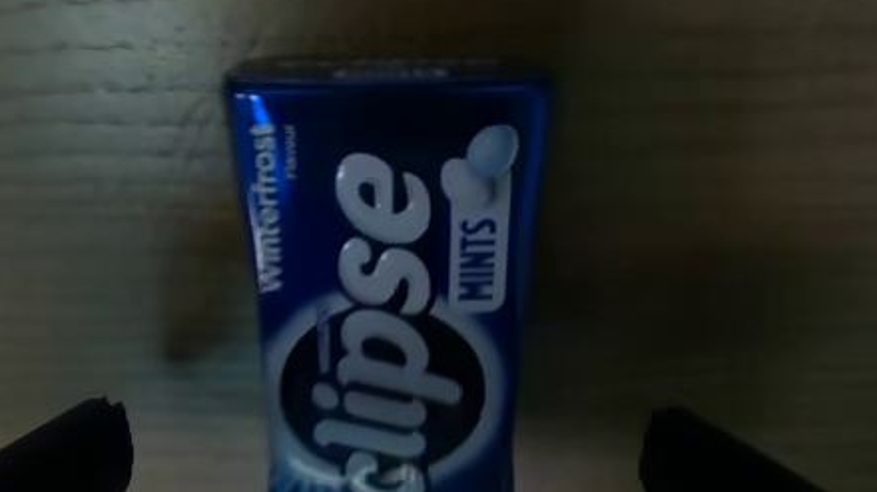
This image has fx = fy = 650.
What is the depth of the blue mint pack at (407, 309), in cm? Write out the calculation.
Actual size ≈ 3.2 cm
Endpoints: (260, 309), (521, 309)
Size in pixels = 521 − 260 = 261 px
Distance = focal length × actual size / size in pixels = 650 × 3.2 / 261 = 8.0 cm
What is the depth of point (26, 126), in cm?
9.8
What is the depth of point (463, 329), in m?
0.081
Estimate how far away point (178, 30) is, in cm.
9.4
